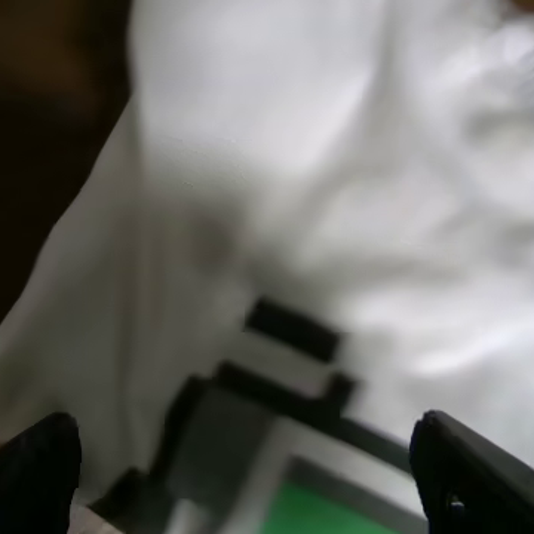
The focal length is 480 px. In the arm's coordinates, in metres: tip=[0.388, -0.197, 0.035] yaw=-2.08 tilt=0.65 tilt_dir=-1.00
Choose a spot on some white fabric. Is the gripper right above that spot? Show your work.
White fabric: at (387, 162)
Spot straight below the gripper: (194, 402)
Error right in the image ≈ 0.065 m
Error up in the image ≈ 0.076 m
Image right, in the arm's axes = (cos(yaw), sin(yaw)) = (cos(-2.08), sin(-2.08)) = (-0.487, -0.873)
Image up, in the arm's axes = (-sin(yaw), cos(yaw)) = (0.873, -0.487)
Move = error right × image right + error up × image up = 0.065 × (-0.487, -0.873) + 0.076 × (0.873, -0.487) = (0.035, -0.094) m
Target = tip + move = (0.388, -0.197) + (0.035, -0.094) = (0.423, -0.291) m
Distance to move = √(0.035² + (-0.094)²) = 0.100 m
Lined up (within 0.02 m)? 0.100 ≥ 0.02, so no
